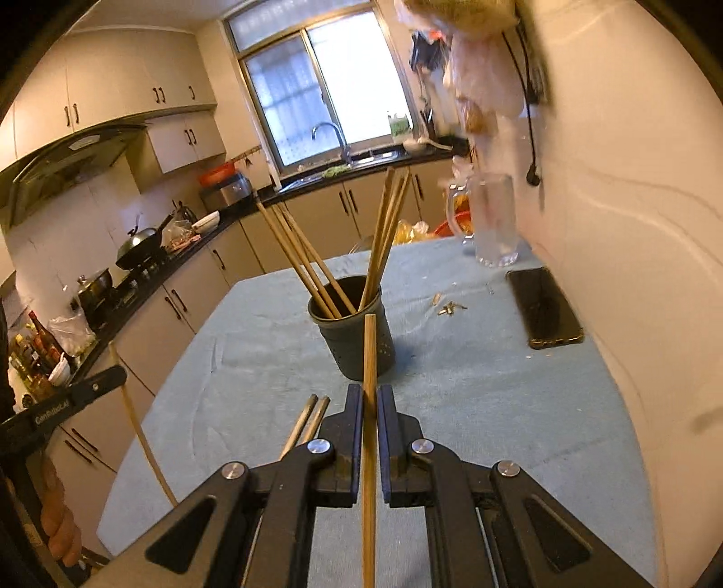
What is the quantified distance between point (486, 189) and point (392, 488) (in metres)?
0.42

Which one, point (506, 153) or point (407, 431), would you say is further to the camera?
point (506, 153)

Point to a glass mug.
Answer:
[493,222]

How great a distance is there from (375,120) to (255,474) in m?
2.16

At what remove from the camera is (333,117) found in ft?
5.39

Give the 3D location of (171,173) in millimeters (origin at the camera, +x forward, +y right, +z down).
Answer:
(1329, -1308, -977)

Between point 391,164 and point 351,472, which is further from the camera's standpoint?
point 391,164

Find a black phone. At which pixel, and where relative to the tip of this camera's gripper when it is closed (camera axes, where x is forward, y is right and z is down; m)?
(542, 305), offset (0.194, 0.239, -0.054)

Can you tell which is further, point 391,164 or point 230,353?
point 391,164

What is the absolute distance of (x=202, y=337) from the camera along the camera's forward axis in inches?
20.60

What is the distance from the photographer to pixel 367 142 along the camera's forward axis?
68.43 inches

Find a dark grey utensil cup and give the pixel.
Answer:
(357, 333)

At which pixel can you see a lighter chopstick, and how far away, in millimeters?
(369, 385), 125 millimeters

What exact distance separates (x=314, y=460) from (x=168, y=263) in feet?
4.79

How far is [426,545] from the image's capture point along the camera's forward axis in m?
0.17

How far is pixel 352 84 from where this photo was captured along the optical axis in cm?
147.4

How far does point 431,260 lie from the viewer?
50.4 cm

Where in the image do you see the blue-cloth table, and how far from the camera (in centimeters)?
[475, 362], 30.3 centimeters

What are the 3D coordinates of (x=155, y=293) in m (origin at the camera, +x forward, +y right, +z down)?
(0.957, -0.923, -0.111)

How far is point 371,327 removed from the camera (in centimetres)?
14.4

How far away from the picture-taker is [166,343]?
992 millimetres

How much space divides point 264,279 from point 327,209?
3.218ft
